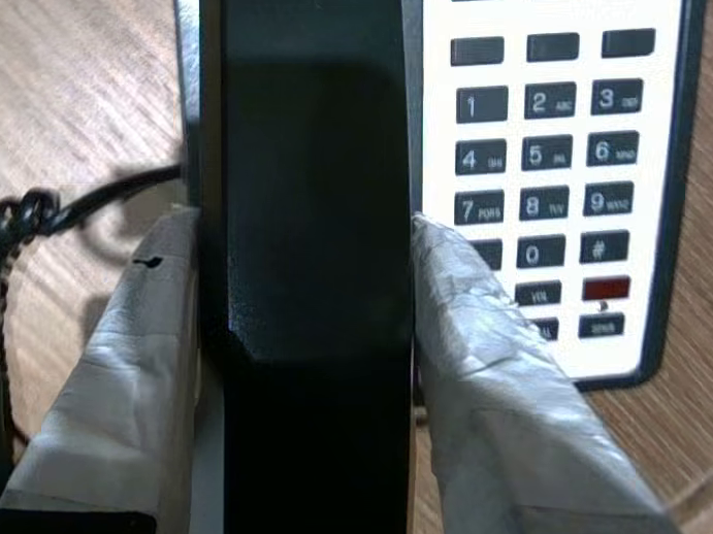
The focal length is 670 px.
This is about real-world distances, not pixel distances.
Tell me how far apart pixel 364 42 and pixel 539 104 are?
13.0 cm

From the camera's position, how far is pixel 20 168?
9.07 inches

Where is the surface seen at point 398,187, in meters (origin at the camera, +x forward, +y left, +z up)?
(0.103, -0.006, 0.012)

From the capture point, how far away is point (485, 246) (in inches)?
9.00

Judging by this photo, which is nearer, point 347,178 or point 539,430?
point 539,430

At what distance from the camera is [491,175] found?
0.224 metres

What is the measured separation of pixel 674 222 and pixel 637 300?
28 millimetres

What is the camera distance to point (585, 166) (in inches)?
9.07

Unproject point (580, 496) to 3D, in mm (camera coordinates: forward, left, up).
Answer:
(68, -21, -22)

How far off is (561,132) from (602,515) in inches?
6.97

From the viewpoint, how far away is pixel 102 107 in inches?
9.18

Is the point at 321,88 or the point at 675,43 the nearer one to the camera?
the point at 321,88

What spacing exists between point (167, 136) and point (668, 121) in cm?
16.5

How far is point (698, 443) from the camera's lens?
11.69 inches

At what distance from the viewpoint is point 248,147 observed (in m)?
0.098

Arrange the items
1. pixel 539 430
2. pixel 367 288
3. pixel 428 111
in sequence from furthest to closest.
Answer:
pixel 428 111 → pixel 367 288 → pixel 539 430

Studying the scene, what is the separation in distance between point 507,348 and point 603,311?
17.1 cm

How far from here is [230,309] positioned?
95 mm

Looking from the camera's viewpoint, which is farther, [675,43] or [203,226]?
[675,43]

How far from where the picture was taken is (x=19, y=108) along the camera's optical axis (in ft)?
0.749

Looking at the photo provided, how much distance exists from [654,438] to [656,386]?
0.85 inches

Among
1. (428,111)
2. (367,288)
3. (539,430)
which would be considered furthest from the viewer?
(428,111)

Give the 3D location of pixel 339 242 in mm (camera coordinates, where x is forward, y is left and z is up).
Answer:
(100, 3, 4)
